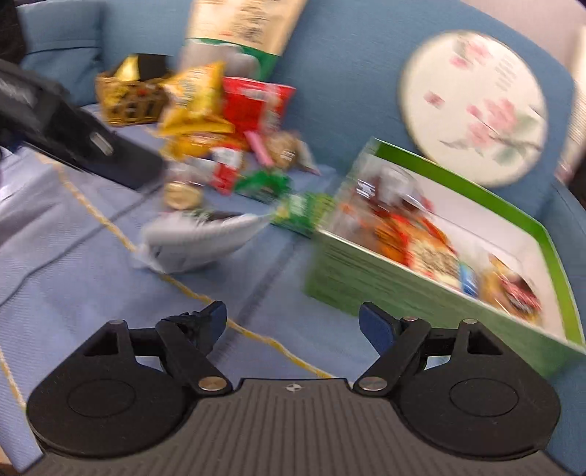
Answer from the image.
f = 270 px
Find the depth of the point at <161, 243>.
Approx. 14.9 centimeters.
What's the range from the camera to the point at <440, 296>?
Approx. 15.9 centimeters.
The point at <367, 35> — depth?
Approx. 28.3 centimeters.
